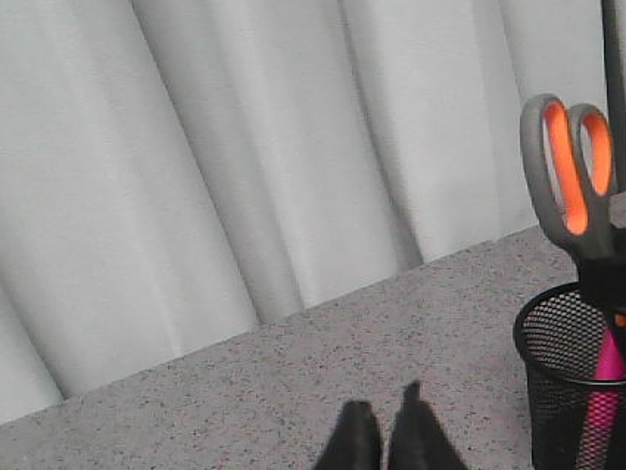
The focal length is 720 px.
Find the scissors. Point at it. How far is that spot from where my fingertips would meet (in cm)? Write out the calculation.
Where the fingertips would meet: pixel (382, 452), depth ≈ 11.6 cm
Scissors: pixel (553, 128), depth ≈ 30.0 cm
Ahead = object depth − fingertip depth = 30.0 − 11.6 = 18.4 cm
Right of the fingertips ≈ 7.0 cm
Down from the fingertips ≈ -8.1 cm
Distance = √(ahead² + right² + down²) = √(18.4² + 7.0² + (-8.1)²) = 21.3 cm
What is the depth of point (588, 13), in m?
0.633
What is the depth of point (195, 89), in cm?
52.4
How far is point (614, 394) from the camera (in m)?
0.349
